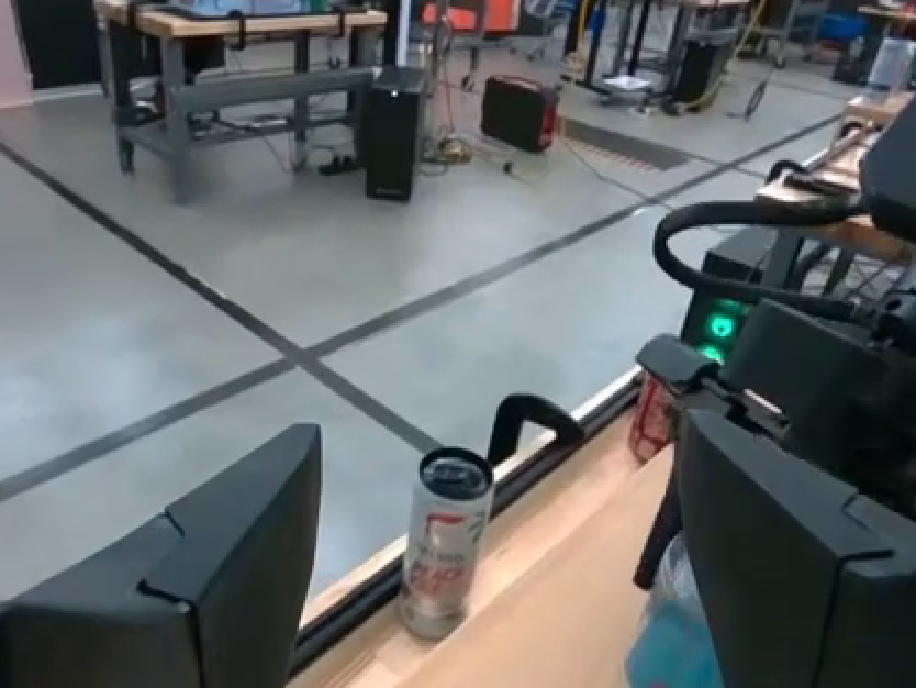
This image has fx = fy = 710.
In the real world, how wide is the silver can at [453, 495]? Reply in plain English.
The width across the silver can at [453, 495] works out to 0.051 meters.

